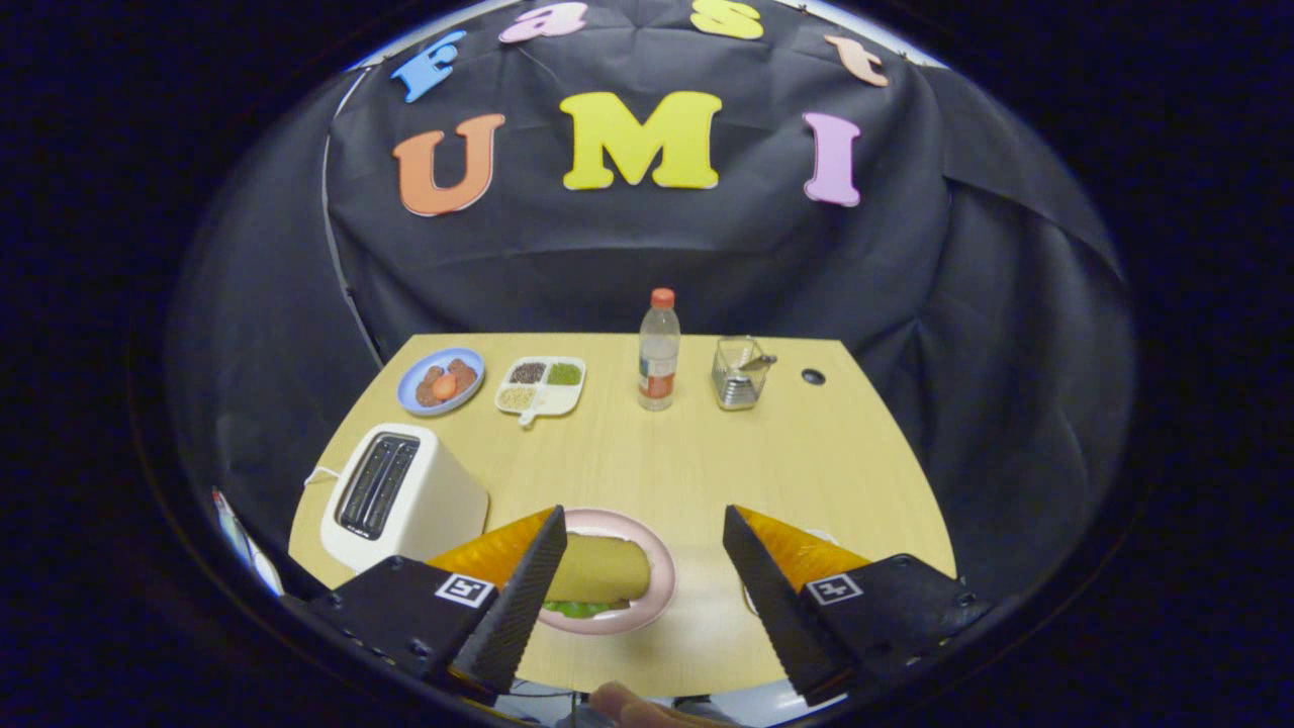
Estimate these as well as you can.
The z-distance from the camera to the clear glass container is 21 in.
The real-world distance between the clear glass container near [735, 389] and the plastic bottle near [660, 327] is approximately 7 in.
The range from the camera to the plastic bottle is 18 in.
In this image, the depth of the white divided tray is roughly 22 in.
